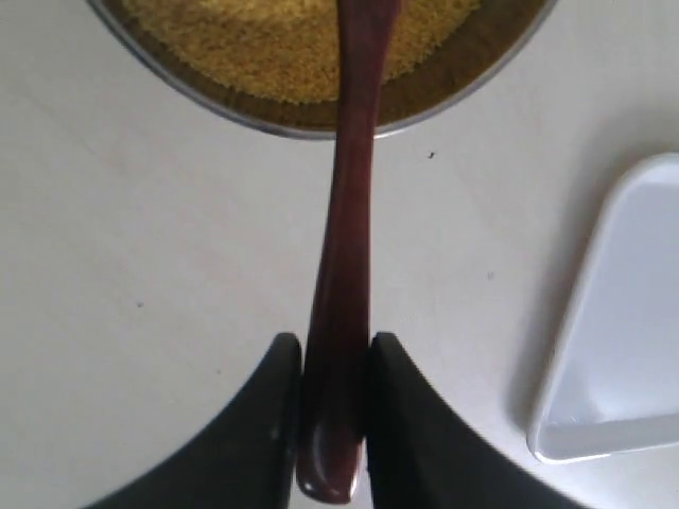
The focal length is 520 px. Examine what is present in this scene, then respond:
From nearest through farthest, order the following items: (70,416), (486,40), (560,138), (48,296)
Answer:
(486,40) < (48,296) < (70,416) < (560,138)

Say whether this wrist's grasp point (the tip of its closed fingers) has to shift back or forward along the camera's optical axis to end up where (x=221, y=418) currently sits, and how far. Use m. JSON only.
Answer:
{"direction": "back", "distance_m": 0.039}

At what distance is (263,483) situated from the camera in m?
0.064

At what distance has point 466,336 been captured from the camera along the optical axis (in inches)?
10.77

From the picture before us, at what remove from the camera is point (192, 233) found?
206 millimetres

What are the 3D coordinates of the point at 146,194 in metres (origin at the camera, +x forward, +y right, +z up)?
(0.195, -0.071, 0.014)

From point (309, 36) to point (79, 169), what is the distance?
9.7 centimetres

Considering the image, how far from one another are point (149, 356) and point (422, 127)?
0.150 metres

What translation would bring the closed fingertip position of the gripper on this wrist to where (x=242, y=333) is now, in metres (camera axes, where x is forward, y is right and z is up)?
(0.111, -0.042, -0.013)

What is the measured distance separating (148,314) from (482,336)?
16.7 cm

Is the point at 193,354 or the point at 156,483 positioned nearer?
the point at 156,483

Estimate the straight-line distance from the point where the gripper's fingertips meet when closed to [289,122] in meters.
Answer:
0.065

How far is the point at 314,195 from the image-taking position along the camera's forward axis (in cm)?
21.6

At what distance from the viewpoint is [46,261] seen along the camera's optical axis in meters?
0.194

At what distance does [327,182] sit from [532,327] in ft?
0.488

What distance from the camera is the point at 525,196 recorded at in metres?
0.249

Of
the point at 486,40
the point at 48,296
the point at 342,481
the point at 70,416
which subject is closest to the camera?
the point at 342,481

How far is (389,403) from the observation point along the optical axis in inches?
3.41

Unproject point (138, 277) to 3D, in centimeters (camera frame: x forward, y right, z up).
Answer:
(20.7, -7.8, -1.8)

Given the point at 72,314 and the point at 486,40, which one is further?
the point at 72,314

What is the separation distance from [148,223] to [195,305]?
42 millimetres

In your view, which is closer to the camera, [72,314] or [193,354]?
[72,314]

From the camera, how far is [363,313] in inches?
4.17

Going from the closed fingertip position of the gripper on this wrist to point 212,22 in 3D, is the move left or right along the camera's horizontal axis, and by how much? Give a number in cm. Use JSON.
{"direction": "left", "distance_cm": 3.2}

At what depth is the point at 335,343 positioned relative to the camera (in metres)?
0.103

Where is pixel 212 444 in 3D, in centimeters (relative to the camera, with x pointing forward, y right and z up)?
(7.4, -1.7, -3.0)

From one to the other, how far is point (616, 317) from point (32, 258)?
0.295 metres
